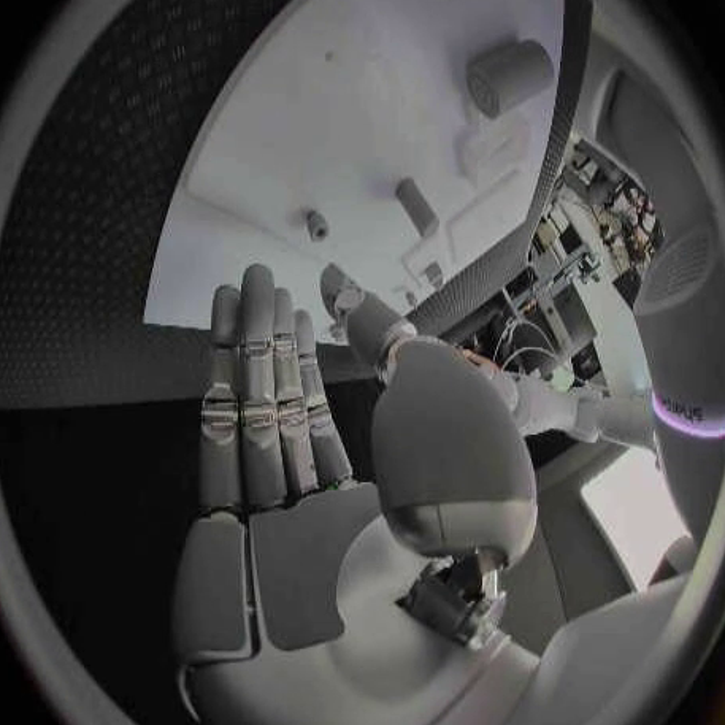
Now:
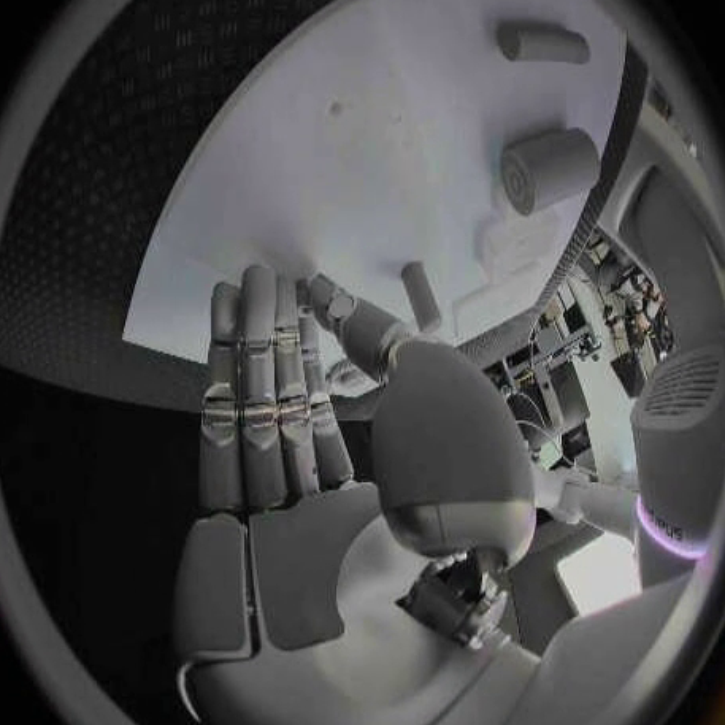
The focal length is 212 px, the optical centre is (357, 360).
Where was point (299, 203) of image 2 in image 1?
[303, 139]
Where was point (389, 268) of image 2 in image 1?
[384, 192]
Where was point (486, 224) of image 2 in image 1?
[464, 138]
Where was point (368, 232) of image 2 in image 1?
[363, 157]
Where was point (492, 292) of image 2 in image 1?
[481, 206]
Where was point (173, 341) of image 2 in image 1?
[193, 308]
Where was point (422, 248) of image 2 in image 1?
[410, 166]
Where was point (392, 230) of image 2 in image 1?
[383, 153]
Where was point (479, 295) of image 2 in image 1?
[470, 211]
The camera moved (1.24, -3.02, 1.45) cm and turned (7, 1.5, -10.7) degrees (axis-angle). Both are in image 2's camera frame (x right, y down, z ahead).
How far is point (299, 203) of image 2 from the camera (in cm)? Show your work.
Match in image 1: (303, 139)
Lens distortion: too large to triangulate
Depth by eye ≈ 8.5 cm
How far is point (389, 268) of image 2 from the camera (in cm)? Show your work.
Match in image 1: (384, 192)
Lens distortion: too large to triangulate
Depth by eye ≈ 14.1 cm
